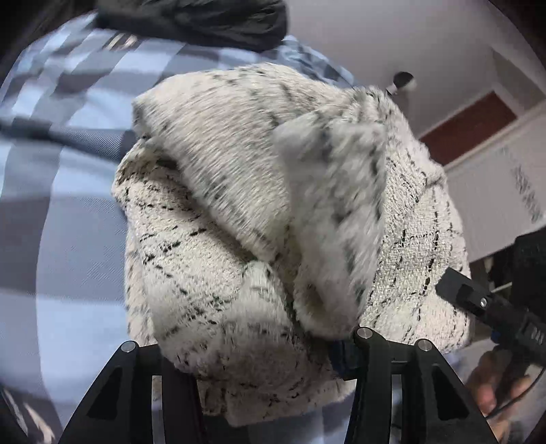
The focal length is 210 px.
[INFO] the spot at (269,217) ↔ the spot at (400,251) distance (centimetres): 7.4
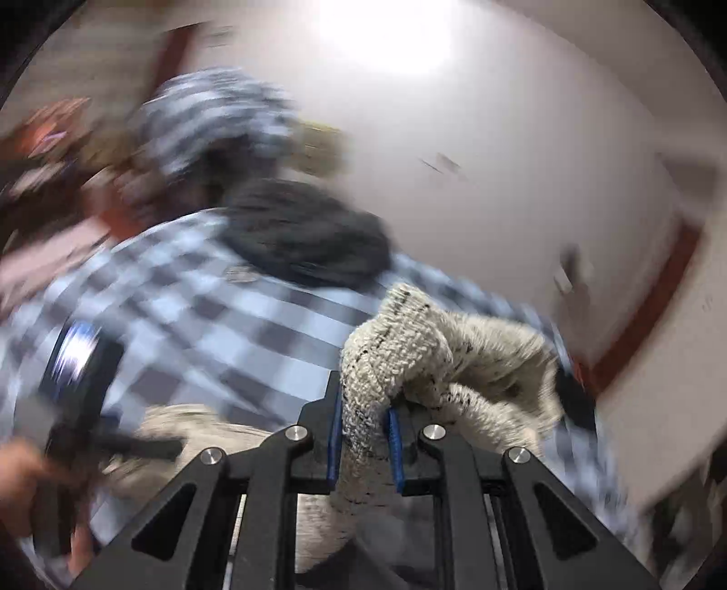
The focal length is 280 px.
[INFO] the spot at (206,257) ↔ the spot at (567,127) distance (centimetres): 252.4
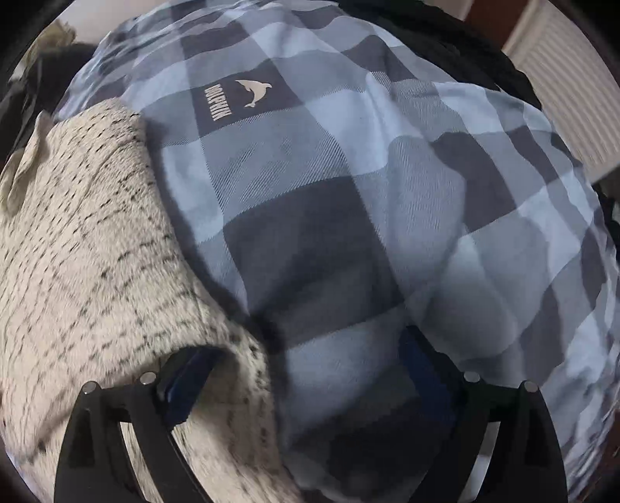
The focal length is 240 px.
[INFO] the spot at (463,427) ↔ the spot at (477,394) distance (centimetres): 2.0
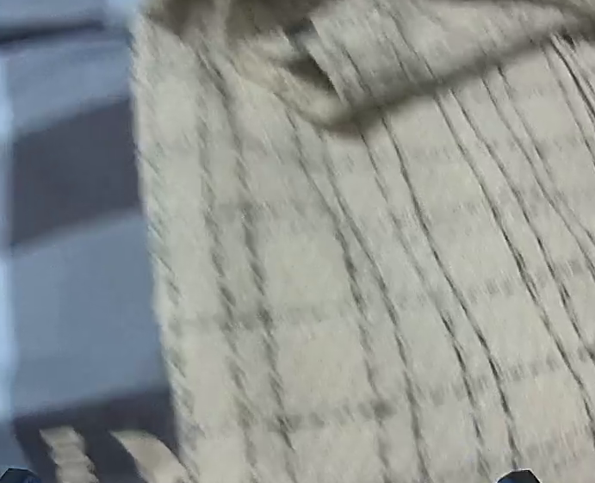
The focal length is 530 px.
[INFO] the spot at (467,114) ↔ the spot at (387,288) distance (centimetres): 11.7
